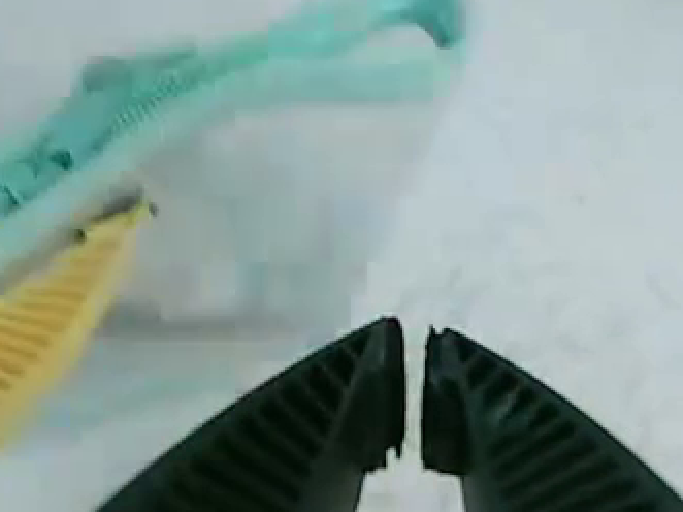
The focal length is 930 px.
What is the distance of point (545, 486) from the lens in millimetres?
100

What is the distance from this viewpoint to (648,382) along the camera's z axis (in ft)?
1.218

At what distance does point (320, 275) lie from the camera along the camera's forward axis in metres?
0.403

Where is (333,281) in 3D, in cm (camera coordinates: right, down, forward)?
(-0.3, 1.1, 40.1)

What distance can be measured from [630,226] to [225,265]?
17.8cm

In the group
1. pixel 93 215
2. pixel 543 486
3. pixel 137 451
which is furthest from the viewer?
pixel 137 451

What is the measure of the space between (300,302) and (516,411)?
0.939 feet

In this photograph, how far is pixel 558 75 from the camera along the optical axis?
0.439 m

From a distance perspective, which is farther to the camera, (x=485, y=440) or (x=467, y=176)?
(x=467, y=176)

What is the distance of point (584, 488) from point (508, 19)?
388mm

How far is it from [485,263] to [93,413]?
16.9 centimetres

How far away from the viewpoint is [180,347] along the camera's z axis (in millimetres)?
393

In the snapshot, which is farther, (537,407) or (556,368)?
(556,368)

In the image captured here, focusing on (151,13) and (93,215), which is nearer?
(93,215)

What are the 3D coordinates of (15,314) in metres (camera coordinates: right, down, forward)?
(-0.064, 0.011, 0.197)

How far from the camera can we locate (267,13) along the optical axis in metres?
0.466

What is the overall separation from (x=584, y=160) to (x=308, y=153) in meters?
0.128

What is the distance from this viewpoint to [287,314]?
0.397 metres

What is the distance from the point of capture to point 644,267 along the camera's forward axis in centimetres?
39.2

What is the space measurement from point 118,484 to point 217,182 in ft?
0.438

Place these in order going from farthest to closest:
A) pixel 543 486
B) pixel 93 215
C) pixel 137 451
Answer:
pixel 137 451 → pixel 93 215 → pixel 543 486

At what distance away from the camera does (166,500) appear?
99mm

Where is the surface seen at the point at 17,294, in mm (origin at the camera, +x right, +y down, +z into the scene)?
(-64, 7, 197)
